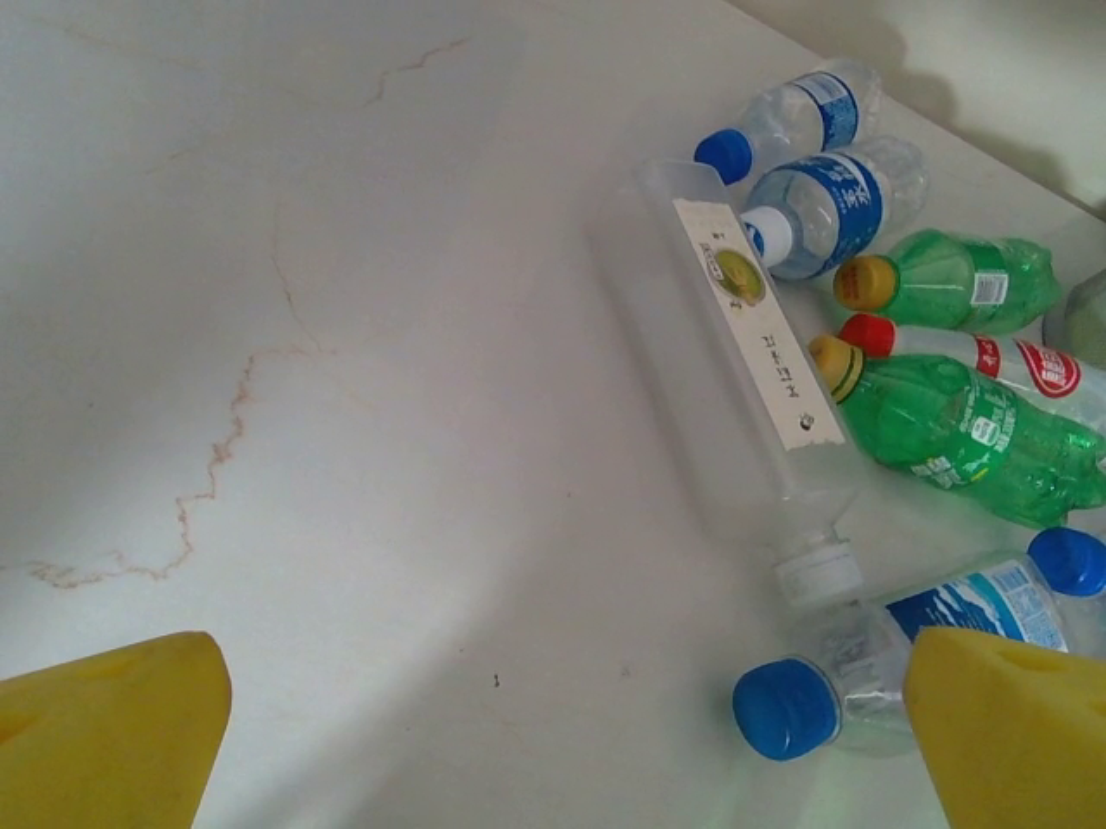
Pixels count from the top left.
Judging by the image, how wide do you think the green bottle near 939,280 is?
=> Approx. 0.052 m.
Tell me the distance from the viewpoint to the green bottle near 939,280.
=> Approx. 0.372 m.
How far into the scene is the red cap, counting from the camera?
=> Approx. 0.364 m.
